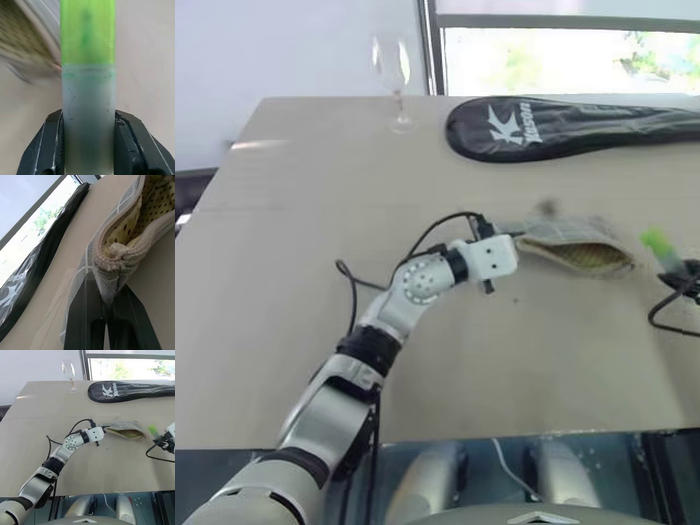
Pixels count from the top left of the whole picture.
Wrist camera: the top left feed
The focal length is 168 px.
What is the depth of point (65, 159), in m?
0.08
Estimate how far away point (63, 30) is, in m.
0.07
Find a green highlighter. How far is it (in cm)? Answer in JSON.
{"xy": [87, 61], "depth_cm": 7.1}
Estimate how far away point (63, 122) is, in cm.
8.0
